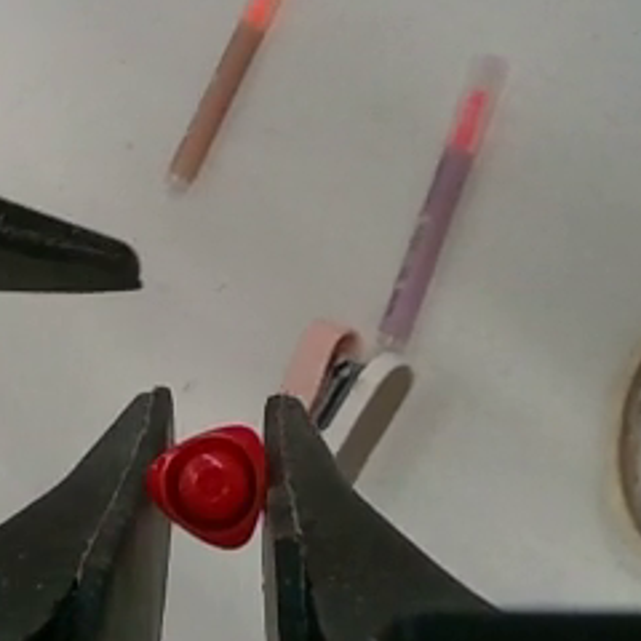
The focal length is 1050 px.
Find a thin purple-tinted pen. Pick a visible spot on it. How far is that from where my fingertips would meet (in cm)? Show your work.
Where the fingertips would meet: pixel (221, 420), depth ≈ 14.9 cm
Thin purple-tinted pen: pixel (482, 94), depth ≈ 41.2 cm
Forward = object depth - fingertip depth = 41.2 - 14.9 = 26.3 cm
Right of the fingertips ≈ 9.1 cm
Down from the fingertips ≈ -9.9 cm
Distance = sqrt(forward^2 + right^2 + down^2) = sqrt(26.3^2 + 9.1^2 + (-9.9)^2) = 29.5 cm
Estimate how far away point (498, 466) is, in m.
0.374
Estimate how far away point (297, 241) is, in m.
0.441
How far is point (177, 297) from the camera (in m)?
0.466
